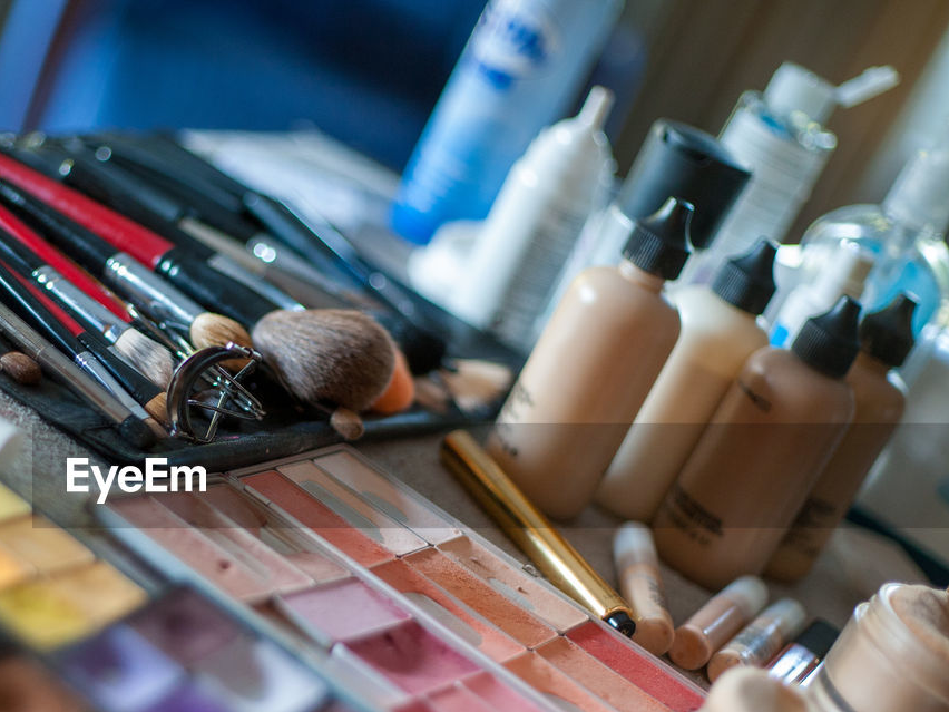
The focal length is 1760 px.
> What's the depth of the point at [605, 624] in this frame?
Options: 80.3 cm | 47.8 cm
47.8 cm
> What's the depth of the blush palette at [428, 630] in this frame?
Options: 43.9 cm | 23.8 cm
43.9 cm
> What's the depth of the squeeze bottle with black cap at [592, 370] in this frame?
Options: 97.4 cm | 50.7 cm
50.7 cm
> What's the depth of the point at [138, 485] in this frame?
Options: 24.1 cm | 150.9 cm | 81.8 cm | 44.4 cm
44.4 cm
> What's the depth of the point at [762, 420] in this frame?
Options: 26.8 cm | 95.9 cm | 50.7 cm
50.7 cm
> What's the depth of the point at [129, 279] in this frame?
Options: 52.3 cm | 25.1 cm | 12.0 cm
52.3 cm
